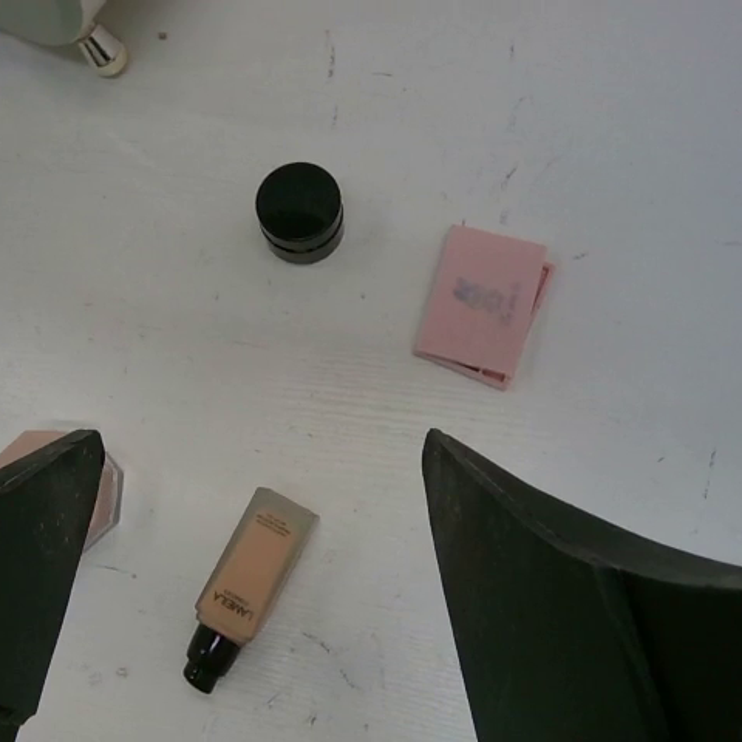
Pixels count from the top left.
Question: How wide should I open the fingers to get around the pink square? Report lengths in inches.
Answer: Around 2.1 inches

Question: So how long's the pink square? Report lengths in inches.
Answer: Around 3.0 inches

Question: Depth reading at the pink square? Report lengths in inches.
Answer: Around 12.5 inches

